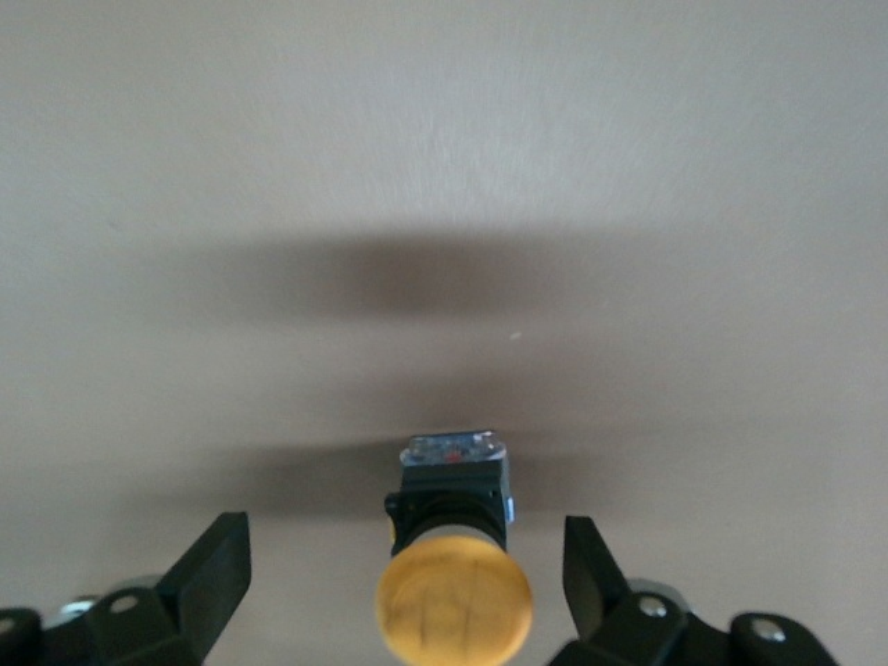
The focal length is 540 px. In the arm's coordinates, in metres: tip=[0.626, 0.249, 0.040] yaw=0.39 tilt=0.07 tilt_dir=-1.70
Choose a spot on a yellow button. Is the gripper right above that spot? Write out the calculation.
Yellow button: pixel (454, 604)
Spot straight below the gripper: (412, 530)
Gap right in the image ≈ 0.014 m
Gap up in the image ≈ 0.002 m
Image right, in the arm's axes = (cos(yaw), sin(yaw)) = (cos(0.39), sin(0.39)) = (0.925, 0.380)
Image up, in the arm's axes = (-sin(yaw), cos(yaw)) = (-0.380, 0.925)
Move = gap right × image right + gap up × image up = 0.014 × (0.925, 0.380) + 0.002 × (-0.380, 0.925) = (0.012, 0.007) m
Target = tip + move = (0.626, 0.249) + (0.012, 0.007) = (0.638, 0.256) m
Length of the move = √(0.012² + 0.007²) = 0.014 m
Lined up (within 0.02 m)? 0.014 < 0.02, so yes
